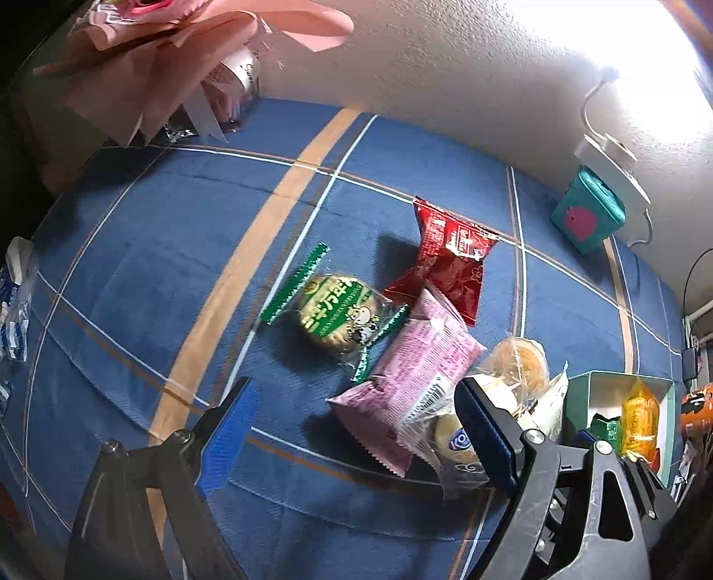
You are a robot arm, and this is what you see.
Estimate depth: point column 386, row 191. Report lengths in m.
0.243 m
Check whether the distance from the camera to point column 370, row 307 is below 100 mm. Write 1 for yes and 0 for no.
0
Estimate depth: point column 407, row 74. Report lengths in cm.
24.4 cm
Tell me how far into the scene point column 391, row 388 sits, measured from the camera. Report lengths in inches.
5.5 in
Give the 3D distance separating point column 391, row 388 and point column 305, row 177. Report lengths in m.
0.205 m
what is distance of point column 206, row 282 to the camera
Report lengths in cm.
18.6 cm
